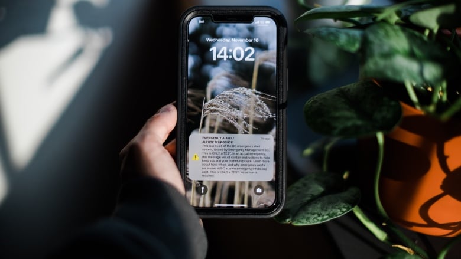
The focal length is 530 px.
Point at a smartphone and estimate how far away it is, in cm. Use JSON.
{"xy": [233, 110], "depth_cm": 39.3}
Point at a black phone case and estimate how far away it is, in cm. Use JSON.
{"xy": [281, 101], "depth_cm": 39.2}
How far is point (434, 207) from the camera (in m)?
0.331
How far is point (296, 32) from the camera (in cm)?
51.3
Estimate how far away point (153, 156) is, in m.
0.366
